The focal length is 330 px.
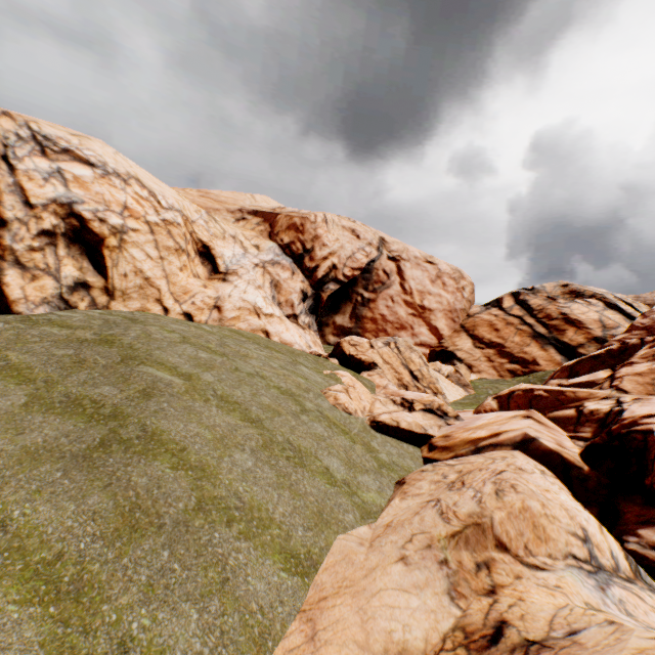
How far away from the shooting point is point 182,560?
20.4 feet

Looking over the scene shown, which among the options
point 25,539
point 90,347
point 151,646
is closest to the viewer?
point 151,646

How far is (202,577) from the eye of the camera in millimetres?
6035

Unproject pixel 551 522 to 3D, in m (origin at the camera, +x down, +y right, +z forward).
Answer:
(4.13, 4.74, 6.95)

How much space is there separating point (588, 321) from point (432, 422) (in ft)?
92.9

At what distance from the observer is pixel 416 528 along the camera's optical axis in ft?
24.8

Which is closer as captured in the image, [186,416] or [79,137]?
[186,416]

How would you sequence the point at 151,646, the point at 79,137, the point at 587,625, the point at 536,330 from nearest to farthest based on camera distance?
the point at 587,625 < the point at 151,646 < the point at 79,137 < the point at 536,330

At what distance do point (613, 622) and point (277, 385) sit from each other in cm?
1196

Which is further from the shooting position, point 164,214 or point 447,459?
point 164,214

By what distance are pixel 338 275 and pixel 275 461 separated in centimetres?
2703

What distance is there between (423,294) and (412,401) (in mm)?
24232

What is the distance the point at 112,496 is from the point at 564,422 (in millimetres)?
17038

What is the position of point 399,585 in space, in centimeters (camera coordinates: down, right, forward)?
(497, 139, 629)

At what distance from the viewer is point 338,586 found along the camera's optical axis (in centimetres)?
664

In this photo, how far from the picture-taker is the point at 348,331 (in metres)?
36.8

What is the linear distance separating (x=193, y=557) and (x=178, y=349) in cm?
956

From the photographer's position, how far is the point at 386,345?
25.6 metres

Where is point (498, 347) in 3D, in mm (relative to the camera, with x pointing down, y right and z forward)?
(2156, 18517, 35375)

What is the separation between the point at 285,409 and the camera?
1266 centimetres

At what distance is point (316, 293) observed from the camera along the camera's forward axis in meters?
33.3

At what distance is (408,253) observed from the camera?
4075cm

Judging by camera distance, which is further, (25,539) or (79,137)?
(79,137)
